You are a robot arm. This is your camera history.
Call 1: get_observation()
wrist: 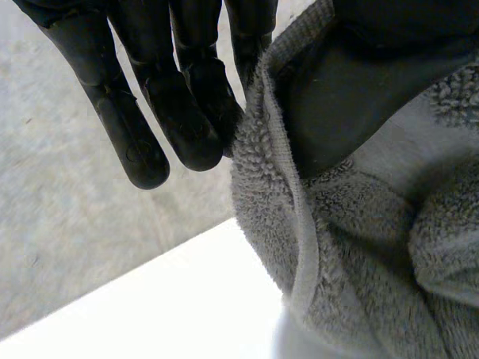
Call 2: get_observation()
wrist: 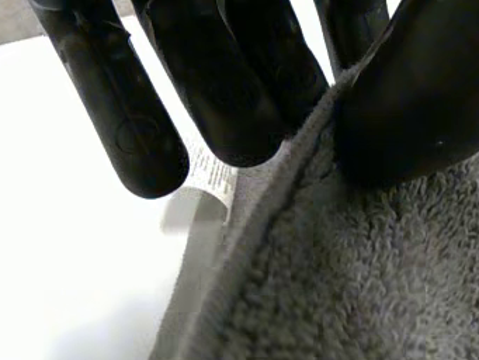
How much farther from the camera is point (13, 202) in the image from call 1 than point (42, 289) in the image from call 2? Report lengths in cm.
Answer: 20.7 cm
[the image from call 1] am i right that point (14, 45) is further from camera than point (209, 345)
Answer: yes
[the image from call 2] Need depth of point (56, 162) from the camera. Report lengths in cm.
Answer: 39.5 cm
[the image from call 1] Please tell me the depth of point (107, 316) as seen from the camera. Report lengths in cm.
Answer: 48.3 cm
